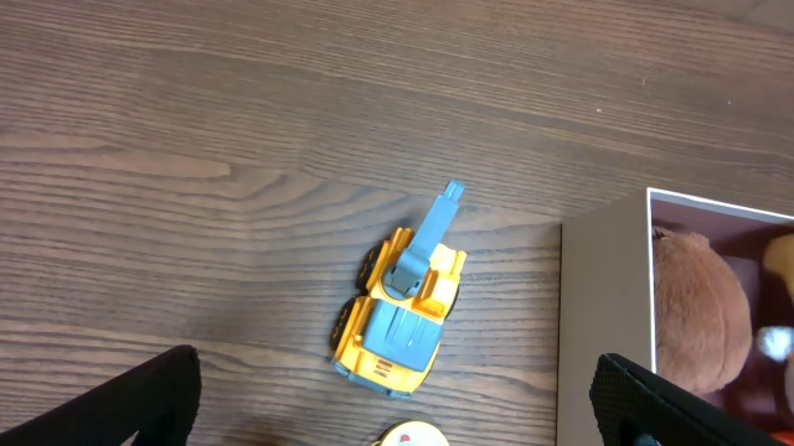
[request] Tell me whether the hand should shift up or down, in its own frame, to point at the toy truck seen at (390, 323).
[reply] Down
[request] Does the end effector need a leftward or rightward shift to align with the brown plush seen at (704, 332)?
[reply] Right
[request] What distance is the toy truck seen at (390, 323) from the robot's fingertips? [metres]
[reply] 0.123 metres
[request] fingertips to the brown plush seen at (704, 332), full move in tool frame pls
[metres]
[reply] Right: 0.186 metres, down: 0.094 metres, forward: 0.119 metres
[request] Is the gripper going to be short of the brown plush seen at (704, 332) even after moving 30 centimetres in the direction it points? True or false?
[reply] False
